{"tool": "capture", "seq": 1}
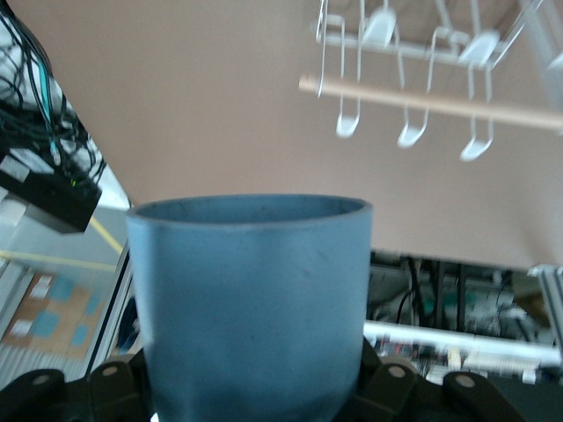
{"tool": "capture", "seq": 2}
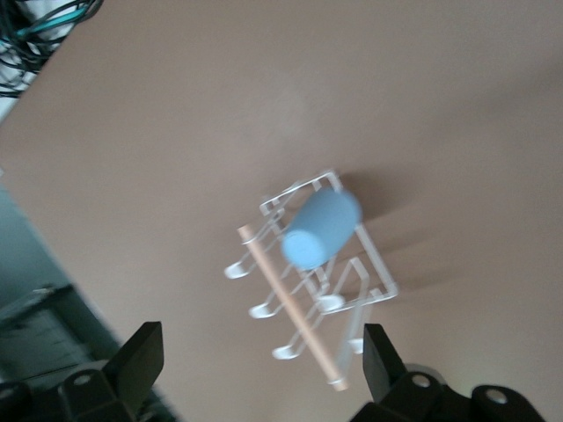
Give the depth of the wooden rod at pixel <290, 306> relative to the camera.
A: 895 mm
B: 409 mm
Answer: B: 409 mm
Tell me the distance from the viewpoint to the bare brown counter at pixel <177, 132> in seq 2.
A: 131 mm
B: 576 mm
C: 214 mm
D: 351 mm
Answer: B: 576 mm
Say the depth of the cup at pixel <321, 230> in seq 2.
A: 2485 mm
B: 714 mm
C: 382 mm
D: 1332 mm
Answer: C: 382 mm
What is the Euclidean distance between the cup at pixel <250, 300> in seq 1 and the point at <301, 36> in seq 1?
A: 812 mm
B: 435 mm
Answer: B: 435 mm
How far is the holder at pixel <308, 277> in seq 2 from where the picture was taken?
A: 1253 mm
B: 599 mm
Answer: B: 599 mm
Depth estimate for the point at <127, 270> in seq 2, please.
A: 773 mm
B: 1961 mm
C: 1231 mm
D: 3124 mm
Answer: A: 773 mm
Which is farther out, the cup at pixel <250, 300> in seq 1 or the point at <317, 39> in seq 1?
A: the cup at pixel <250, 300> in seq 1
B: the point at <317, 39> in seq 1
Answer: B: the point at <317, 39> in seq 1
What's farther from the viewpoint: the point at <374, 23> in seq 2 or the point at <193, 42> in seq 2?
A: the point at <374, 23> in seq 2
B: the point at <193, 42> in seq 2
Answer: B: the point at <193, 42> in seq 2
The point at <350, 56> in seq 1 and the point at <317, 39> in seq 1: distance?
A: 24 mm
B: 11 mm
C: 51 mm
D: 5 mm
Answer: C: 51 mm
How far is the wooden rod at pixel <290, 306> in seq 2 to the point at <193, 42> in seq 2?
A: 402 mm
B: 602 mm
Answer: A: 402 mm
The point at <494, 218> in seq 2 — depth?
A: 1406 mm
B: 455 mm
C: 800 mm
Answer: B: 455 mm
